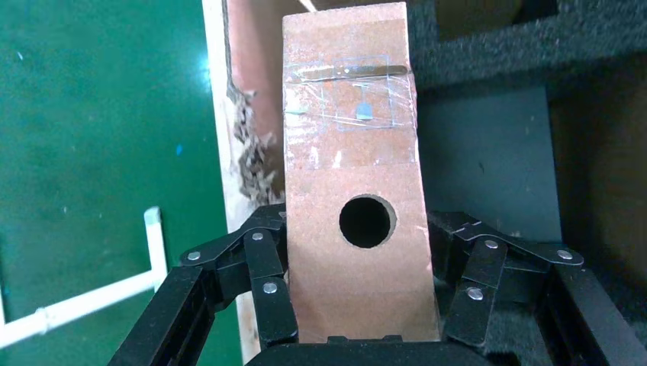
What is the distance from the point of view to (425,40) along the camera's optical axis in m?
0.320

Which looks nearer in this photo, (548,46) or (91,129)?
(548,46)

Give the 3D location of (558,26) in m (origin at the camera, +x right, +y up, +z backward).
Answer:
(0.204, 0.141, -0.287)

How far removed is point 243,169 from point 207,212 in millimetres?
273

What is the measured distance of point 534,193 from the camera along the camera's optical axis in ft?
1.238

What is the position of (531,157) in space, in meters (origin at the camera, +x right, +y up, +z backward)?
(0.235, 0.034, -0.375)

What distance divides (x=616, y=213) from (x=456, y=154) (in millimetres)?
167

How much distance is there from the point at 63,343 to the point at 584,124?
85.1 cm

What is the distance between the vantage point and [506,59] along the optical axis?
0.307 m

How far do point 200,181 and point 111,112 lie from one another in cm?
17.5

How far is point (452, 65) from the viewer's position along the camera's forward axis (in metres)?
0.321

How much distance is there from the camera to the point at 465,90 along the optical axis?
1.156 feet

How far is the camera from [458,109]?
1.281 ft

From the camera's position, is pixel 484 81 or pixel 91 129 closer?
pixel 484 81

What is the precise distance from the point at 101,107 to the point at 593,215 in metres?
0.652

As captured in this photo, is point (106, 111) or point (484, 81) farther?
point (106, 111)

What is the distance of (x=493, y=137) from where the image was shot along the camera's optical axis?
1.257ft

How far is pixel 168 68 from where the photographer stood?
0.441 m

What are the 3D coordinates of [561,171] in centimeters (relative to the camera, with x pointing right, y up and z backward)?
(28.1, 1.8, -39.0)

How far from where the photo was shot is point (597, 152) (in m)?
0.346

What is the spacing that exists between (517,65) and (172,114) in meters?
0.415
